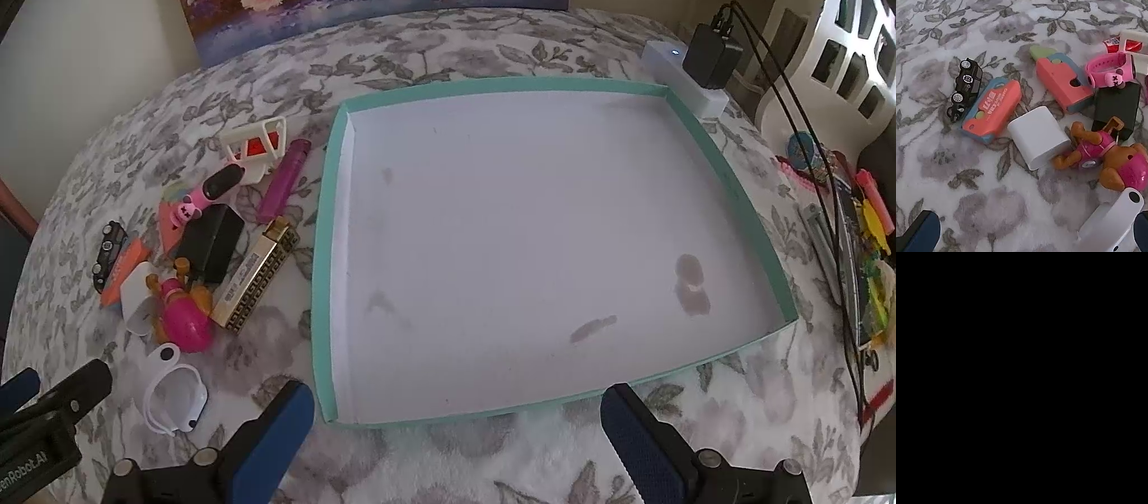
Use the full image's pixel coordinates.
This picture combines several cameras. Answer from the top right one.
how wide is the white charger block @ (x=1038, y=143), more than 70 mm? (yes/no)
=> no
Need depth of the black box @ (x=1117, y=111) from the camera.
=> about 195 mm
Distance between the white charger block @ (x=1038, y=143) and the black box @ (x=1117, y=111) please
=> about 77 mm
